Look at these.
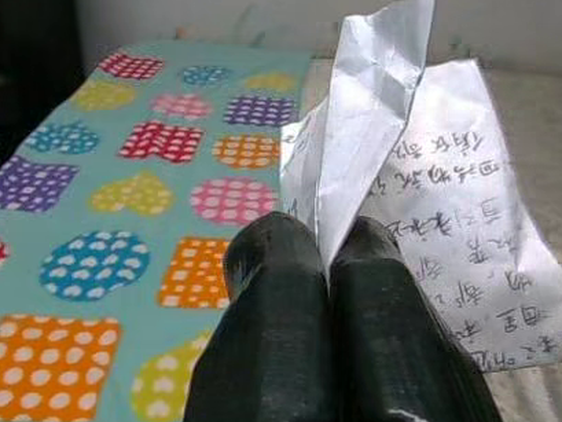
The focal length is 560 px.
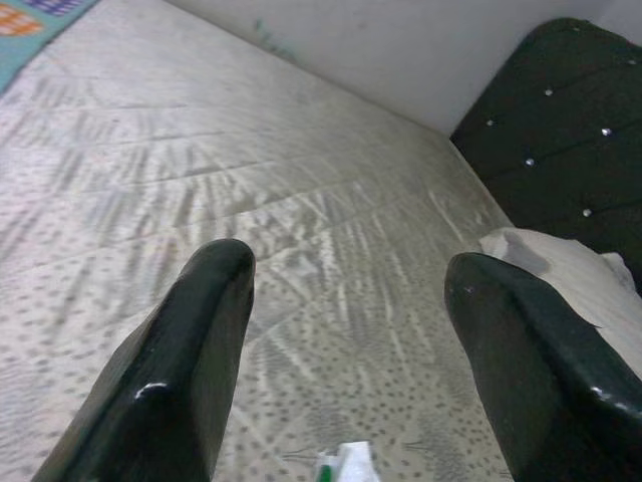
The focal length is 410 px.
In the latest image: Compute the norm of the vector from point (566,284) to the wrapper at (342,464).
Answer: ~548 mm
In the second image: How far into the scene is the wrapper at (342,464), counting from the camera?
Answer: ~419 mm
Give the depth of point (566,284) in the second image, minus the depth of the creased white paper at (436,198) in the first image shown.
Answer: 625 mm
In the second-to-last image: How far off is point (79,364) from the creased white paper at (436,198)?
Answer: ~518 mm
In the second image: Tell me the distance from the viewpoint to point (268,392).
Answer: ~442 mm
